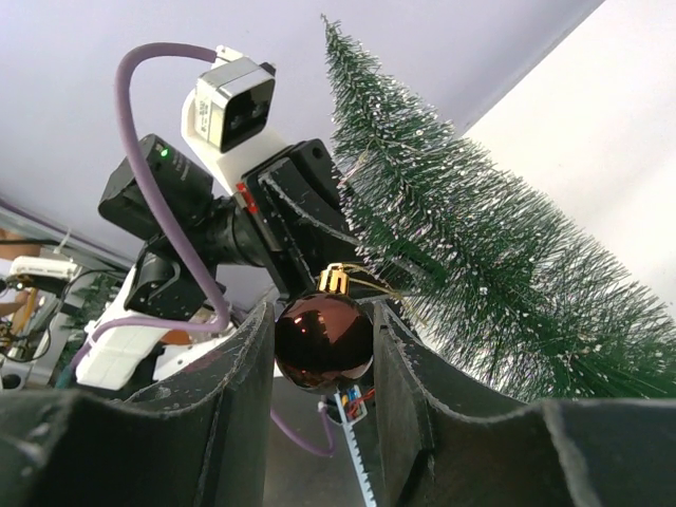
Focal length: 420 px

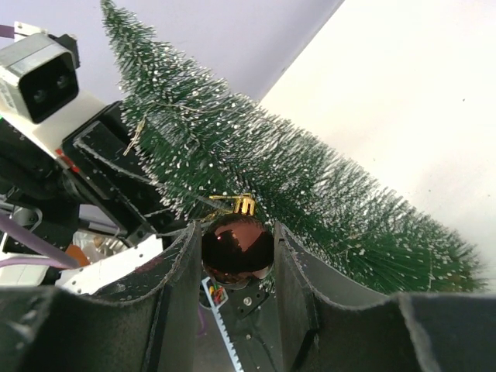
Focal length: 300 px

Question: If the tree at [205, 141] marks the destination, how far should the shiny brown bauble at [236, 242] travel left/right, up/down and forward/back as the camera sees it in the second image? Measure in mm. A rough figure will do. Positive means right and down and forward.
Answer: [-17, -49, 22]

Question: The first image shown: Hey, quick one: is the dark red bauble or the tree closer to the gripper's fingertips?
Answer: dark red bauble

